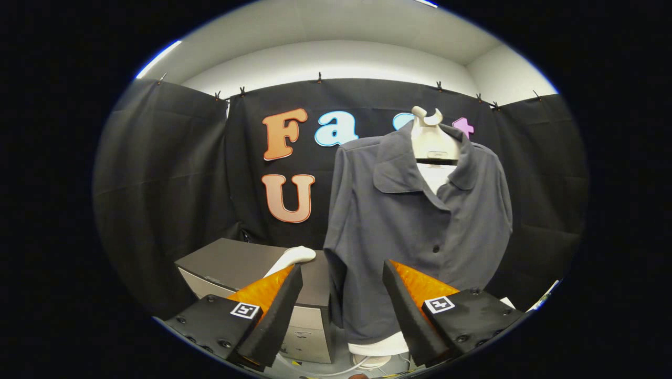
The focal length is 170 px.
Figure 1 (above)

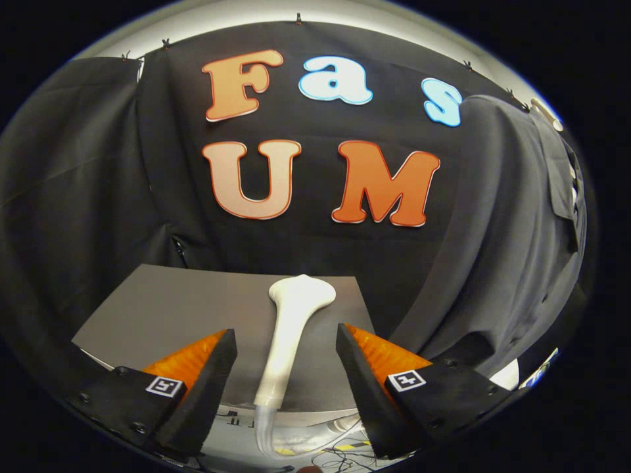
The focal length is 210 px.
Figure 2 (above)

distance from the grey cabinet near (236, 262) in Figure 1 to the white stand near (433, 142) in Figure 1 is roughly 0.680 m
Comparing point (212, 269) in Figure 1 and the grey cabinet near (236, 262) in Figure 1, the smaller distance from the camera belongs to point (212, 269) in Figure 1.
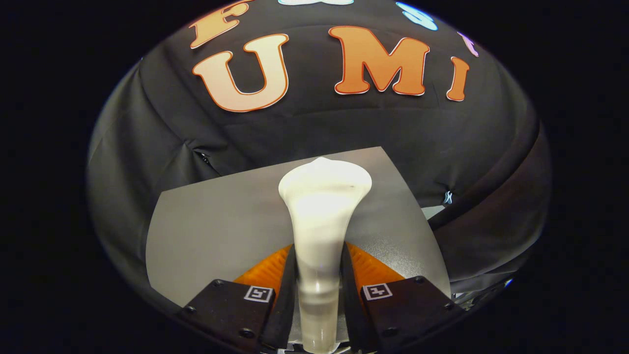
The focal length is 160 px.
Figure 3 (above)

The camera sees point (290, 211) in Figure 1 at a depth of 0.998 m.
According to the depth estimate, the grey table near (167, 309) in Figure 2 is 0.275 m from the camera.
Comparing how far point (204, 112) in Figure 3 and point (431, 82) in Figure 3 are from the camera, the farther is point (204, 112) in Figure 3.
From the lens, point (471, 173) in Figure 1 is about 0.275 m away.
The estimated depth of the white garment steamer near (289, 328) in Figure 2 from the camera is 0.235 m.
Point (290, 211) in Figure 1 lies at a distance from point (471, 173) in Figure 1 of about 0.947 m.
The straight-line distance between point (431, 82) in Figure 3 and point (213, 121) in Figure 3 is 0.921 m.
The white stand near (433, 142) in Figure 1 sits 0.307 m from the camera.
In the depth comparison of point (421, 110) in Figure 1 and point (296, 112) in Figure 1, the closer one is point (421, 110) in Figure 1.
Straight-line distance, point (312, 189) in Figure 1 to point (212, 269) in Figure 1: 0.711 m.
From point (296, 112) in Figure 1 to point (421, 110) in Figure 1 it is 0.817 m.
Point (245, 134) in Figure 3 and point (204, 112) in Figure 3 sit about 0.247 m from each other.
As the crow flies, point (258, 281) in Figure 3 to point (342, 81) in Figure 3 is 0.576 m.
